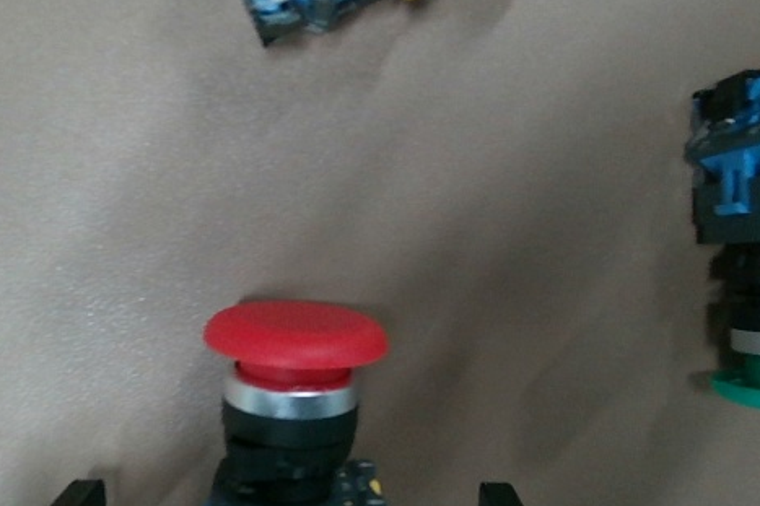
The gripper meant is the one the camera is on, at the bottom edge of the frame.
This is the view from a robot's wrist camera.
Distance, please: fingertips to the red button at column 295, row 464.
4.4cm
